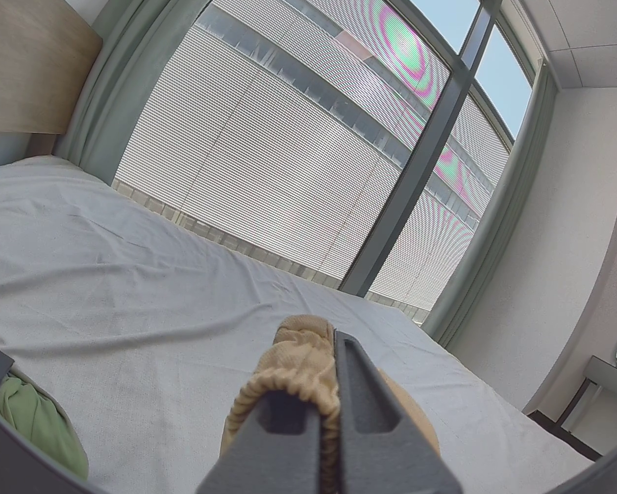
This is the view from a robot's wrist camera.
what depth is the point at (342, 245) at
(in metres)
Its depth is about 1.472 m.

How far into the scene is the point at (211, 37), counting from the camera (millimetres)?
Its depth is about 840 mm.

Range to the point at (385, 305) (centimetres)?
Estimated at 151.9 cm.

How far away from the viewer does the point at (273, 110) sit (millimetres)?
I'd say 1060 mm.

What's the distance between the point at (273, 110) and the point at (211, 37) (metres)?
Somewhere around 0.443 m.

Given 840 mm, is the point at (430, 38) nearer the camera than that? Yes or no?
no

